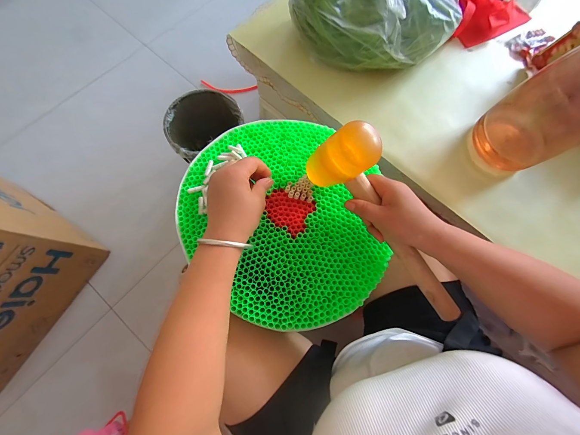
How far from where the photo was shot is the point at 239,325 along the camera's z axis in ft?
1.25

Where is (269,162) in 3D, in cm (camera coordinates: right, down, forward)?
(-3.5, -9.2, 41.5)

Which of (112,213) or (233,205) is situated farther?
(112,213)

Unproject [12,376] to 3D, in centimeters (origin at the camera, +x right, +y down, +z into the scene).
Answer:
(-81.8, 47.0, 73.1)

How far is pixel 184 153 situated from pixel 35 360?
0.79 metres

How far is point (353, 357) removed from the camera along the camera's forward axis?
0.39 metres

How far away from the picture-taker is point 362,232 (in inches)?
15.37

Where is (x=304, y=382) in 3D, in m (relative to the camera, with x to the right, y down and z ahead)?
(0.028, 0.313, 0.469)

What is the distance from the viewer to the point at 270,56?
52.9cm

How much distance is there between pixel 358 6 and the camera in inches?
16.96

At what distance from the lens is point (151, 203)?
91.3cm

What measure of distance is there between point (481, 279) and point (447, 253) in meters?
0.05

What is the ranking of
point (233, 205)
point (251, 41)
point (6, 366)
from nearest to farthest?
point (233, 205) → point (251, 41) → point (6, 366)

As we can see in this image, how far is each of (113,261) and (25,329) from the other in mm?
269

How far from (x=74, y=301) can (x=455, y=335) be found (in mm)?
1072

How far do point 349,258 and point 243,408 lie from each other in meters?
0.26

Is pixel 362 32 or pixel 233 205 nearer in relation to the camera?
pixel 233 205

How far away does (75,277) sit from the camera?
0.77m

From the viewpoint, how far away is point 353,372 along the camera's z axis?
1.198 ft

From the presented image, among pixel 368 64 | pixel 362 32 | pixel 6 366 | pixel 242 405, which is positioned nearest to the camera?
pixel 242 405

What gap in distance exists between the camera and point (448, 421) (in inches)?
8.56

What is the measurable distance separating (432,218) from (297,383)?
0.39 meters

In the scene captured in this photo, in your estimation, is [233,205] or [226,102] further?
[226,102]
